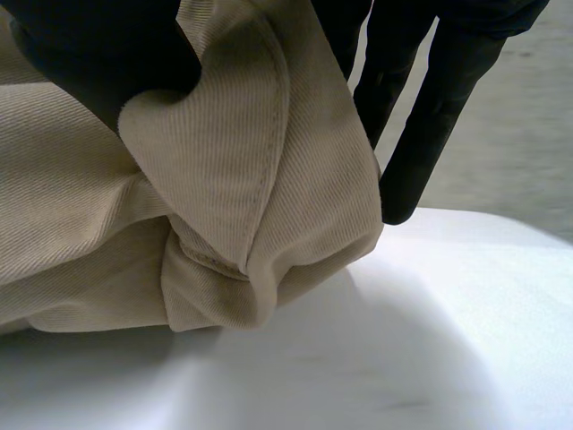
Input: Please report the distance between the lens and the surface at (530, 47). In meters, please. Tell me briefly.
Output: From where the picture was taken, the surface at (530, 47) is about 0.446 meters away.
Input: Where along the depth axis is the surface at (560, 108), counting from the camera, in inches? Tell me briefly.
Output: The camera is separated from the surface at (560, 108) by 18.2 inches.
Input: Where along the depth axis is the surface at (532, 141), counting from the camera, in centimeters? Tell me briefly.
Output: From the lens, the surface at (532, 141) is about 47.3 centimeters away.
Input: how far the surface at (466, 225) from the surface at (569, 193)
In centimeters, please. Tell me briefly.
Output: The straight-line distance between the surface at (466, 225) and the surface at (569, 193) is 20.0 centimeters.
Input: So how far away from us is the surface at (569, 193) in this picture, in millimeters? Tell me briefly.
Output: The range from the camera to the surface at (569, 193) is 487 millimeters.
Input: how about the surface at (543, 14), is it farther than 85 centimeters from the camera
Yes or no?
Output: No.
